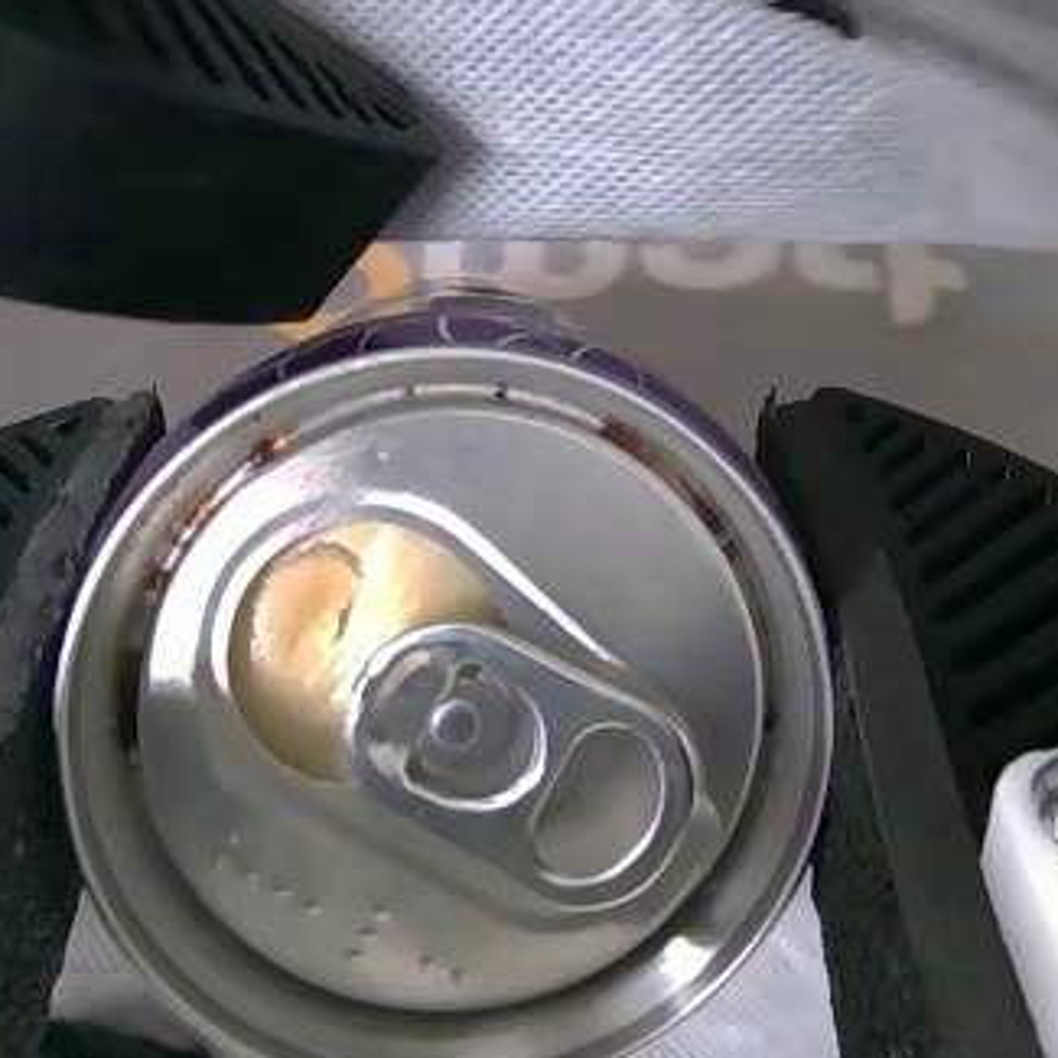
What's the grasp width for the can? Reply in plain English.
It measures about 2.2 inches.

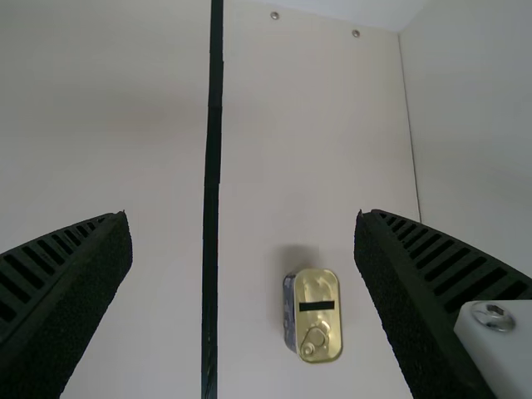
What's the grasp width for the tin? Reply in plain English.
It measures about 2.6 inches.

